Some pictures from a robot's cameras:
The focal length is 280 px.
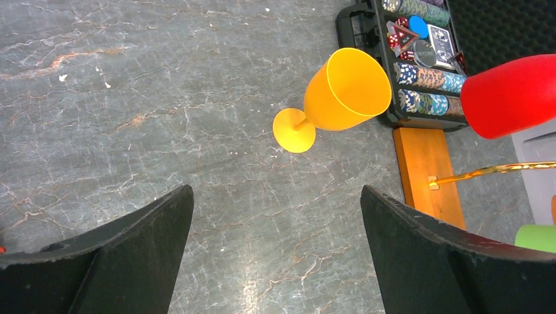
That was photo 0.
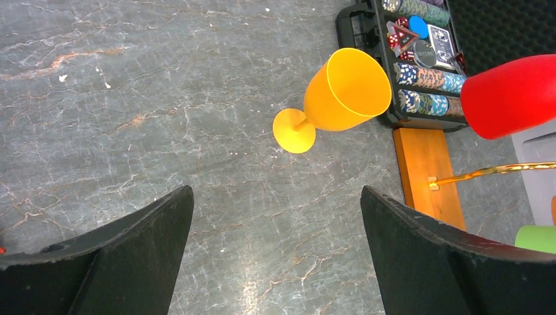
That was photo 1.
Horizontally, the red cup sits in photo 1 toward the right.
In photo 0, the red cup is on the right.
